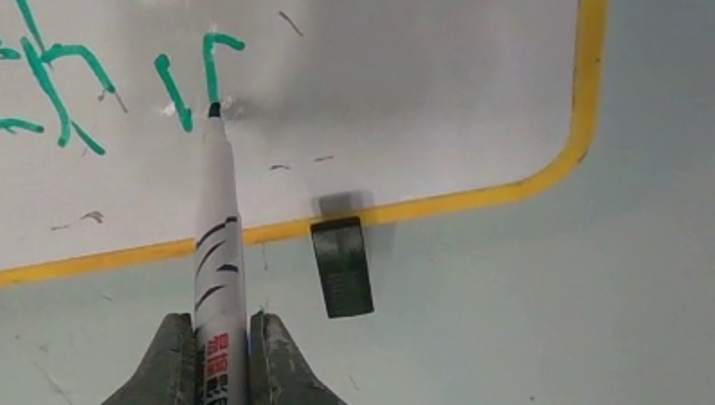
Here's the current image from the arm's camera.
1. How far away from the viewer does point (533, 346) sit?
228 millimetres.
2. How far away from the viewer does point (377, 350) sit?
229 millimetres.
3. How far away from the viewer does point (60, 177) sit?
194 millimetres.
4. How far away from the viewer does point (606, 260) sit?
231 millimetres.
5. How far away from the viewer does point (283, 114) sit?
189 millimetres.
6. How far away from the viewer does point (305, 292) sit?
231 millimetres.
